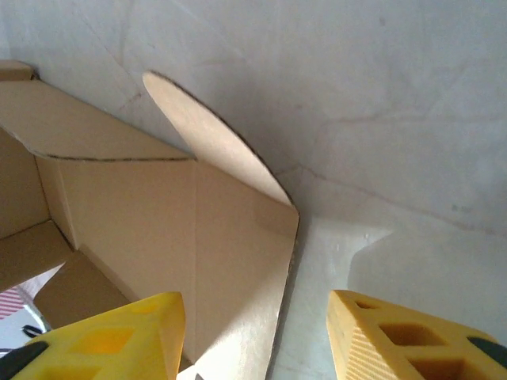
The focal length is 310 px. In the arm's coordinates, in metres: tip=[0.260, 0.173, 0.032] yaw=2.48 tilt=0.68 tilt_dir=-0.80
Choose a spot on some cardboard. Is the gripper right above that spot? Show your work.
Cardboard: pixel (154, 219)
Spot straight below the gripper: (296, 270)
Error right in the picture ≈ -0.087 m
Error up in the picture ≈ -0.007 m (measured parallel to the ground, though from here the point appears above the landing spot)
Picture right, in the arm's axes = (cos(yaw), sin(yaw)) = (cos(2.48), sin(2.48)) = (-0.789, 0.614)
Picture up, in the arm's axes = (-sin(yaw), cos(yaw)) = (-0.614, -0.789)
Move = error right · picture right + error up · picture up = -0.087 · (-0.789, 0.614) + (-0.007) · (-0.614, -0.789) = (0.073, -0.048) m
Target = tip + move = (0.260, 0.173) + (0.073, -0.048) = (0.333, 0.125) m
Distance to move = √(0.073² + (-0.048)²) = 0.087 m
Lined up (within 0.02 m)? 0.087 ≥ 0.02, so no
